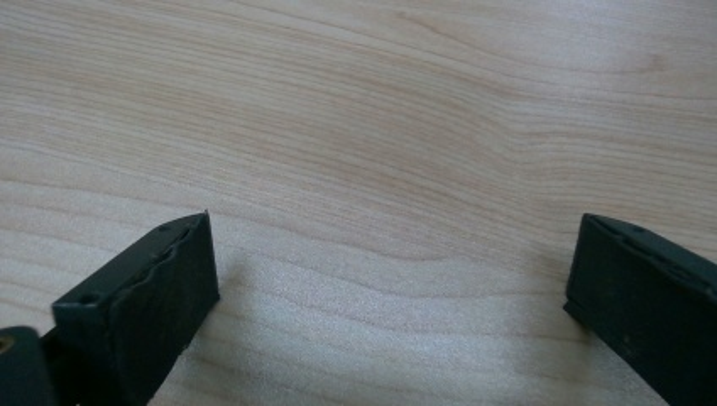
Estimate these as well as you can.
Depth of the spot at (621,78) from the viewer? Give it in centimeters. It's 13.0cm away.
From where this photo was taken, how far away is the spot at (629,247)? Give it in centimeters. 6.9cm.
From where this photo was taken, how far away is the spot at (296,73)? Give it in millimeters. The depth is 131mm.
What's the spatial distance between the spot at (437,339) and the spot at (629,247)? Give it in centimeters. Around 4.6cm.
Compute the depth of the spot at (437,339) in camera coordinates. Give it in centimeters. 9.1cm, roughly.
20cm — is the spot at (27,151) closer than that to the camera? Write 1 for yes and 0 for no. 1
